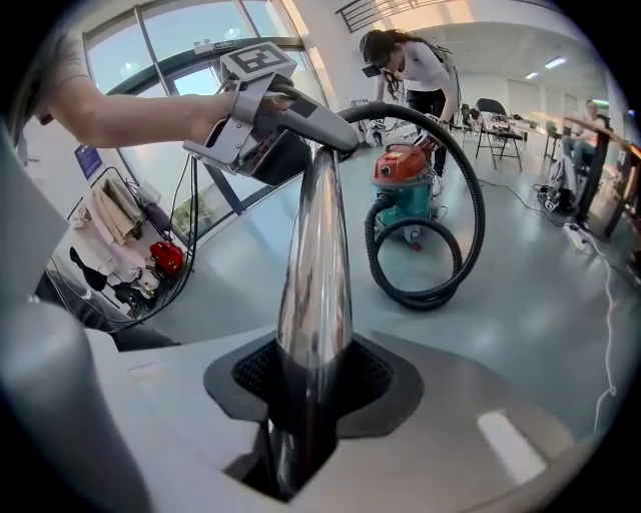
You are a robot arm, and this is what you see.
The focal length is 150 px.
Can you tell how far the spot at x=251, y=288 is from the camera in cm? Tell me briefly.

Close to 87.8 centimeters.

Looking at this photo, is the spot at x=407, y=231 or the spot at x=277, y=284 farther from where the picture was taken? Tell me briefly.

Farther: the spot at x=277, y=284

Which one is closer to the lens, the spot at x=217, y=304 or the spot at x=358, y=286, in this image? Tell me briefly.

The nearer one is the spot at x=358, y=286.

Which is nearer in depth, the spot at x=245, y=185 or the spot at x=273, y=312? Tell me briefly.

The spot at x=273, y=312 is closest.

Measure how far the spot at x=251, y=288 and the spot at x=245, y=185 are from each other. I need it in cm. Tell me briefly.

Looks like 186.5 centimeters.

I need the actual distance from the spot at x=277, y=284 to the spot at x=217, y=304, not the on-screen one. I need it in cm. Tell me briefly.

About 47.7 centimeters apart.

